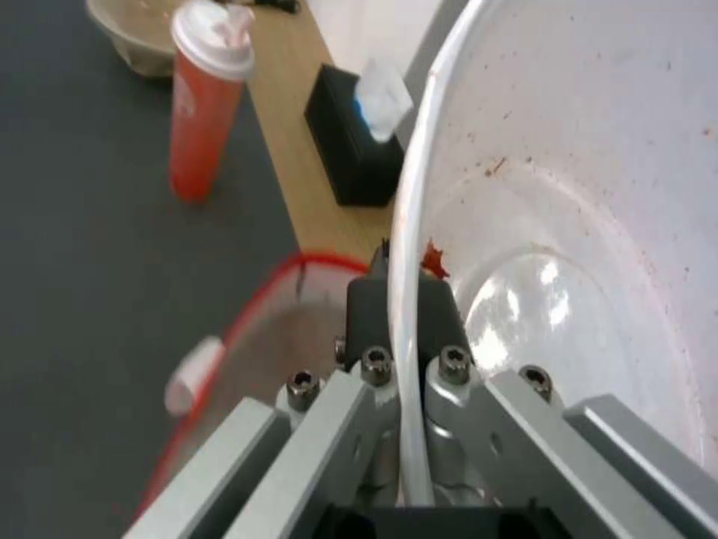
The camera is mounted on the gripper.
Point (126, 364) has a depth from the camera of 16 inches.
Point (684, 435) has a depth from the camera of 7 inches.
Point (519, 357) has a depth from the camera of 8 inches.
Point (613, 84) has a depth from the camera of 7 inches.
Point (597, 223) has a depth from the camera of 8 inches.
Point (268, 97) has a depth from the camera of 29 inches.
